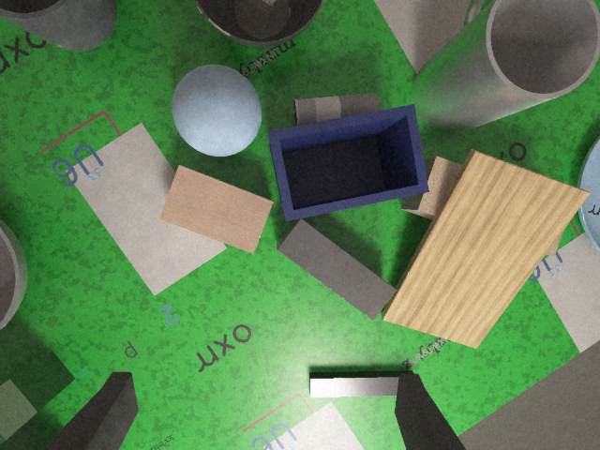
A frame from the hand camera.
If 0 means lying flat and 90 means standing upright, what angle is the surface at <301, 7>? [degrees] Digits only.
57
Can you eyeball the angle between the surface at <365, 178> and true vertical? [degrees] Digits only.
90
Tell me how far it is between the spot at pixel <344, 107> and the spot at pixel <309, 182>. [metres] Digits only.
0.069
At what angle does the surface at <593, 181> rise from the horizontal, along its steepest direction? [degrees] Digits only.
0
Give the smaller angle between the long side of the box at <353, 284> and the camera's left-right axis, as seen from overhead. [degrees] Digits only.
37
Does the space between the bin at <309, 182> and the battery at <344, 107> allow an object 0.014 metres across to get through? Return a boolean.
false
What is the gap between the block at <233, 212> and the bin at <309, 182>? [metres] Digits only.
0.006
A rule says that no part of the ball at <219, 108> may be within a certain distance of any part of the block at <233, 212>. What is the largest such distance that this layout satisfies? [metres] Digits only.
0.015
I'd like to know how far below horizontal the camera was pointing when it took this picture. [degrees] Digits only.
84
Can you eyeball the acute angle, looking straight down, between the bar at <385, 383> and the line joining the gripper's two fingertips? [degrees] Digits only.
0
